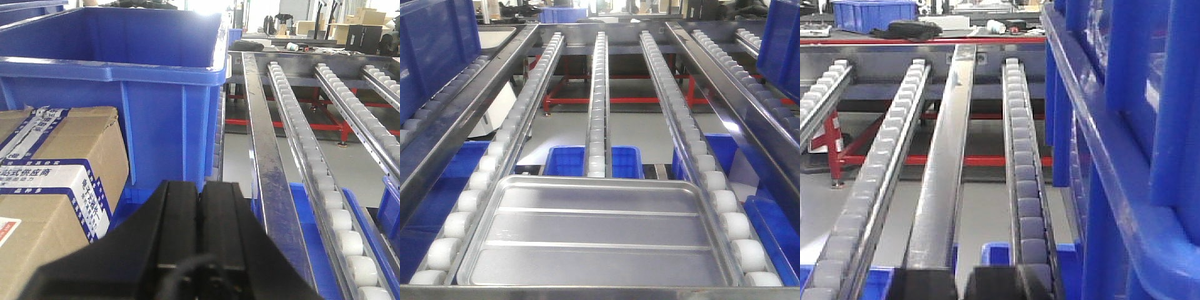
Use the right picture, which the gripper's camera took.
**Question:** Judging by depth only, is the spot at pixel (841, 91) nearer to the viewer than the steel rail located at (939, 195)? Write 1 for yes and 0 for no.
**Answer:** 0

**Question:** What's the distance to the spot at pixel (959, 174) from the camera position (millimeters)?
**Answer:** Close to 596 millimeters.

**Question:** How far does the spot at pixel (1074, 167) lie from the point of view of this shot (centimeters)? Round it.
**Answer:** 61 centimeters, roughly.

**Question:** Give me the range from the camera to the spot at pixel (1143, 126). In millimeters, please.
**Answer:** Around 287 millimeters.

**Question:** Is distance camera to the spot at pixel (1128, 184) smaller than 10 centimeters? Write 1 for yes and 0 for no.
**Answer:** 0

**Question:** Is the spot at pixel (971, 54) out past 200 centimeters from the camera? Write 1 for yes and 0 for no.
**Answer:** 0

